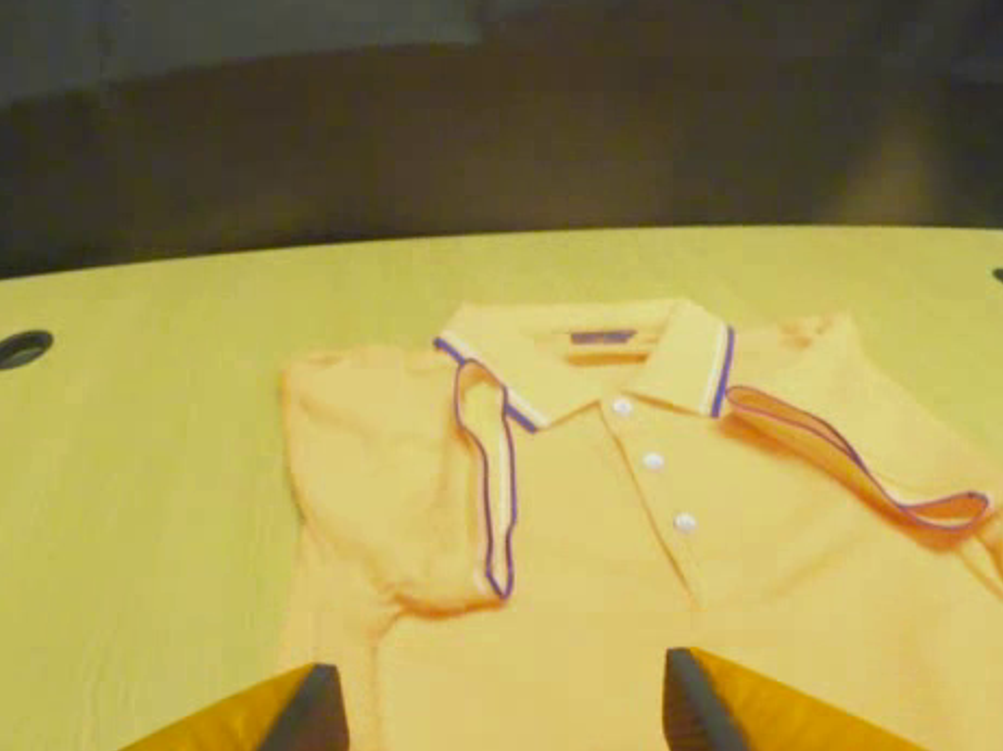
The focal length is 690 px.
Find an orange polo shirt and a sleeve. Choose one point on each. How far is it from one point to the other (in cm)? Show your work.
Orange polo shirt: at (611, 485), depth: about 31.4 cm
Sleeve: at (387, 474), depth: about 32.1 cm
Gap in the image plane: about 10.5 cm
Depth gap = 32.1 - 31.4 = 0.7 cm
Straight-line distance = sqrt(gap in the image plane^2 + depth gap^2) = sqrt(10.5^2 + 0.7^2) = 10.5 cm
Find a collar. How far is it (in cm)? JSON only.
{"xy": [524, 344], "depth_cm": 41.3}
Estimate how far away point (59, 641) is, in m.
0.218
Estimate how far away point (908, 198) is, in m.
0.620
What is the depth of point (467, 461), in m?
0.328
